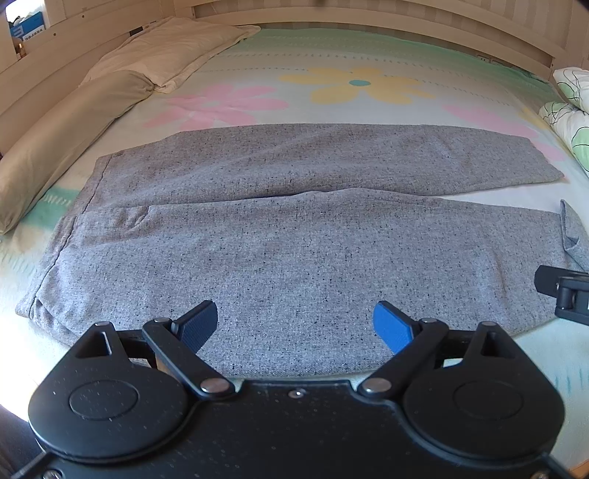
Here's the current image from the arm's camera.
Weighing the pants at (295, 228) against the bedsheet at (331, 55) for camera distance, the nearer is the pants.
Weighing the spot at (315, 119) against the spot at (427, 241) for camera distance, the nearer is the spot at (427, 241).
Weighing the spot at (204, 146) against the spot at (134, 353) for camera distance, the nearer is the spot at (134, 353).
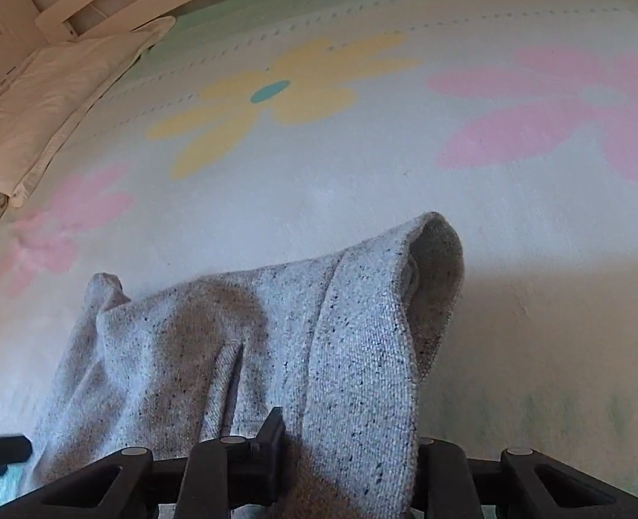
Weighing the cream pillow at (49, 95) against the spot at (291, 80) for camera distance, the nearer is the spot at (291, 80).
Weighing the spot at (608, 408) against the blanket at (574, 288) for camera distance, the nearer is the spot at (608, 408).
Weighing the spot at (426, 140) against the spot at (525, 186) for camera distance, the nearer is the spot at (525, 186).
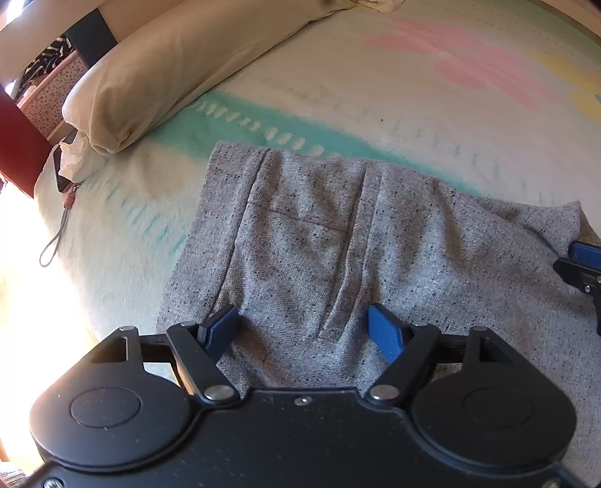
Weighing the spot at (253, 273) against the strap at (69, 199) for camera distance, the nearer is the spot at (253, 273).
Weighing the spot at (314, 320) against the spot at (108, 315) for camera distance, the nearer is the spot at (314, 320).
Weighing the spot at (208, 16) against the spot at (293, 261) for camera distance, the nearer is the spot at (293, 261).
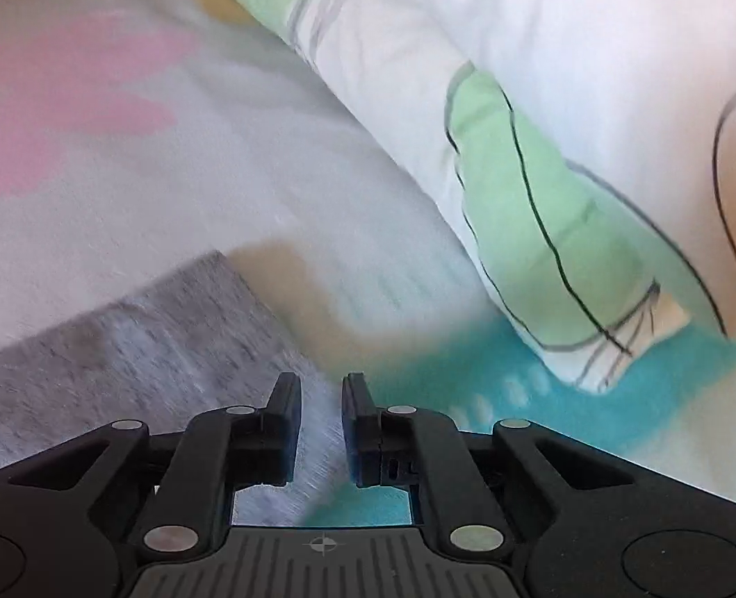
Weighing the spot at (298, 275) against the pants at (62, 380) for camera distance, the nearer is the pants at (62, 380).
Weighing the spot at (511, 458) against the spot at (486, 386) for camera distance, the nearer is the spot at (511, 458).
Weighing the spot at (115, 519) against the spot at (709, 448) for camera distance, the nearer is the spot at (115, 519).
